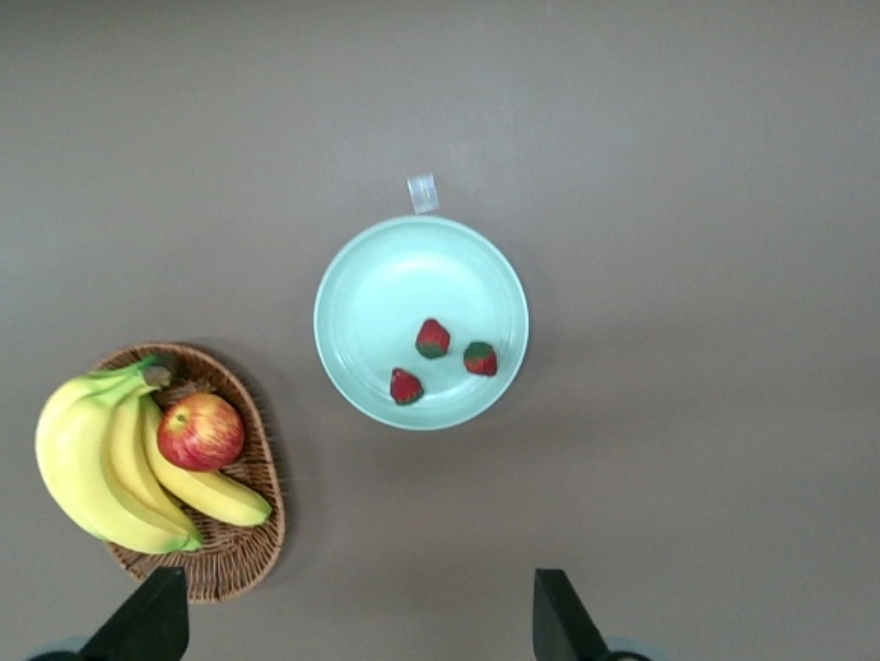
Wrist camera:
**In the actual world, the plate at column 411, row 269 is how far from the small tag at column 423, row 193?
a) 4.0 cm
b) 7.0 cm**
b

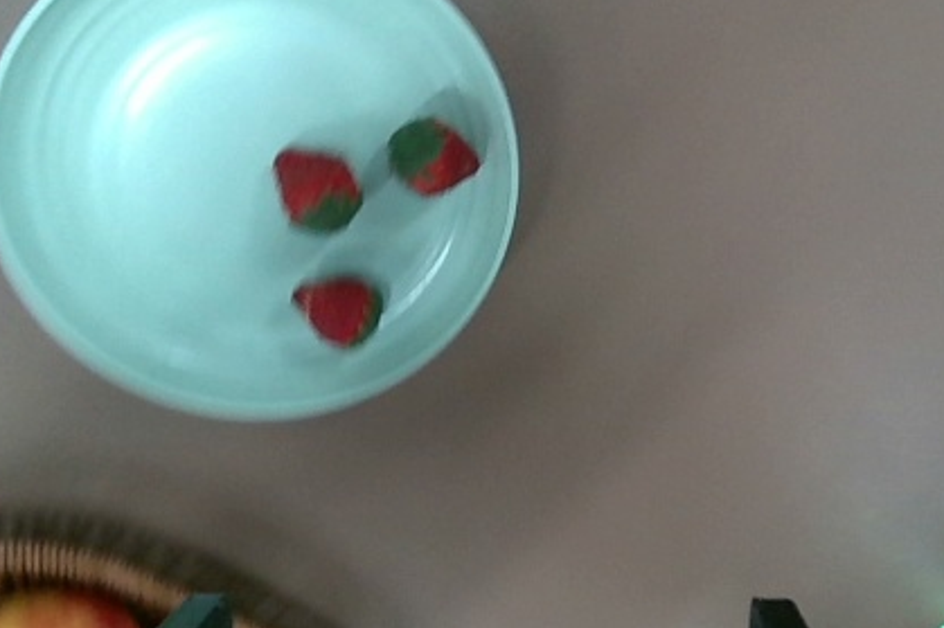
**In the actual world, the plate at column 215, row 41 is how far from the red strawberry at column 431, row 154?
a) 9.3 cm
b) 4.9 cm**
a

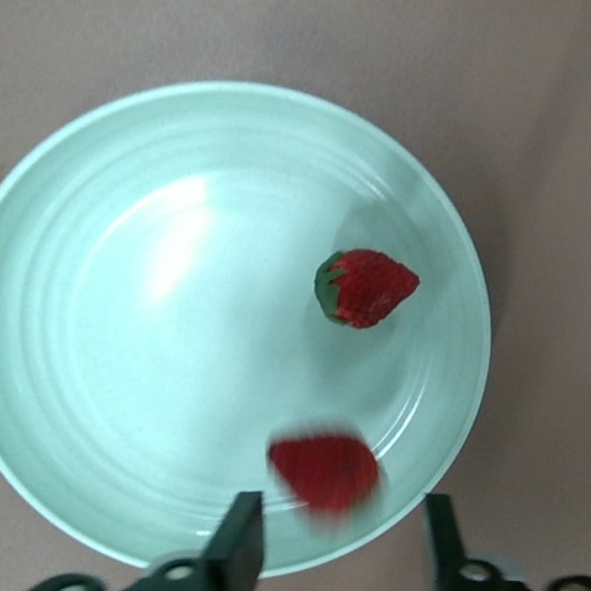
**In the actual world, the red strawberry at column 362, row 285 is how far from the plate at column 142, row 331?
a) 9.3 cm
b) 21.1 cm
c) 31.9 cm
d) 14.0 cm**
a

